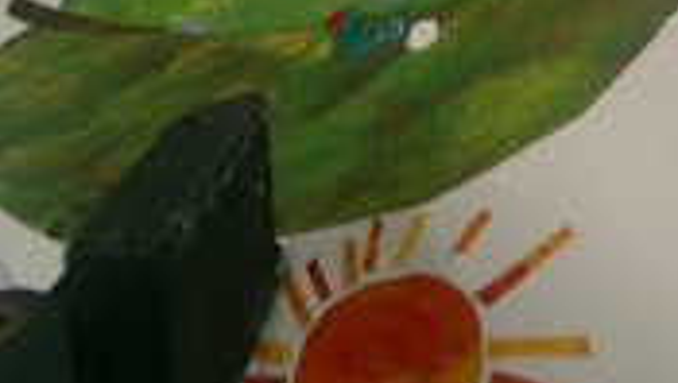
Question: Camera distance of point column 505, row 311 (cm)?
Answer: Its depth is about 10.2 cm.

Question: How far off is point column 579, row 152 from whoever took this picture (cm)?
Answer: Roughly 10.6 cm from the viewpoint.

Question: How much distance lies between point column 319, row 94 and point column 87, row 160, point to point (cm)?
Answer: Just about 5.1 cm.

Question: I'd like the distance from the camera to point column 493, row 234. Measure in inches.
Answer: The depth is 4.2 in.

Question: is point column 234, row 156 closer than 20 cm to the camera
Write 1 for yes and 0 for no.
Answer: 1

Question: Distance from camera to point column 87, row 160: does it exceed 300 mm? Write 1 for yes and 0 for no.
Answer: 0

